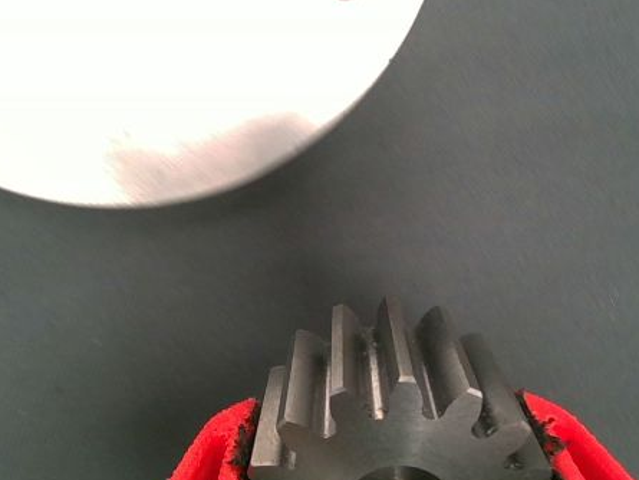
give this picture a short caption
gripped gear near a shiny disc

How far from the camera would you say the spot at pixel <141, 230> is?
0.126m

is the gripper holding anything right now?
yes, it's got a dark metal gear between its fingers.

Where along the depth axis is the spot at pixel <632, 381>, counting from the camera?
0.144m

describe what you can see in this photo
a dark grey metal gear is at the bottom, between two red gripper fingers. a bright, pale round disc is partly in view at the top left, and both are seen against a plain dark grey surface.

